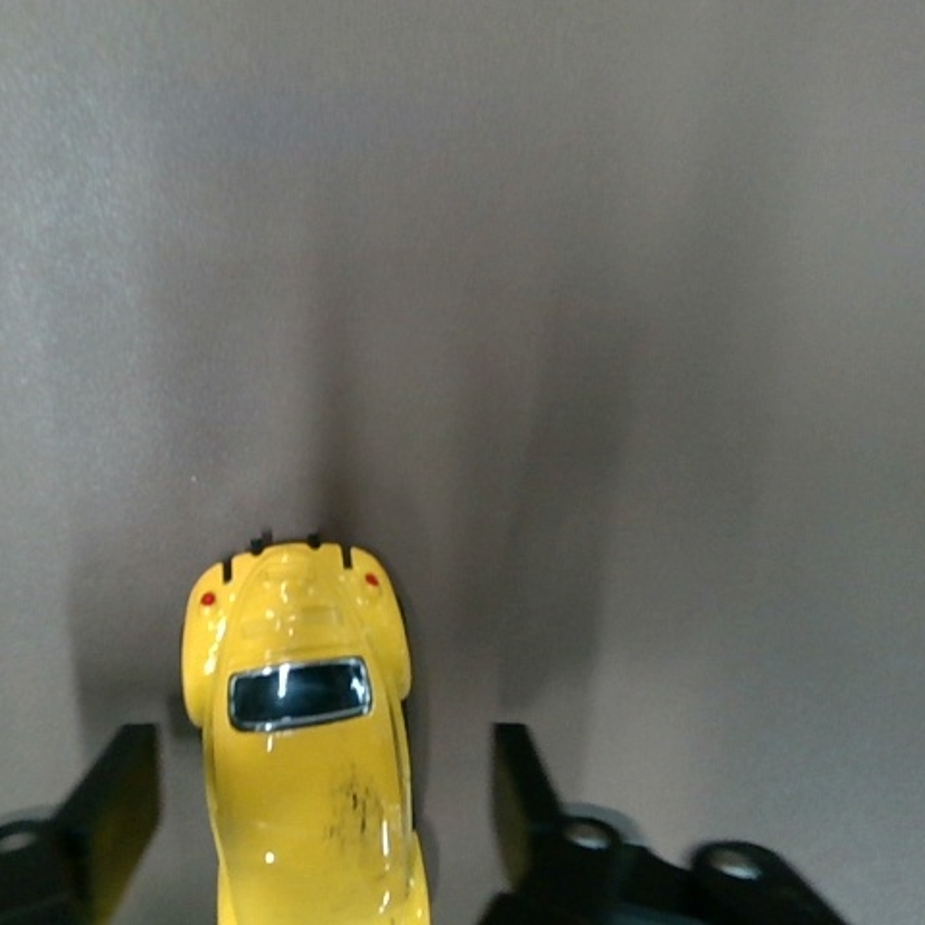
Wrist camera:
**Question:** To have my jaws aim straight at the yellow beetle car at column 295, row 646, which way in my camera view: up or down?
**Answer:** up

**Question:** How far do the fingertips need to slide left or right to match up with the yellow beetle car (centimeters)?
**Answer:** left by 0.4 cm

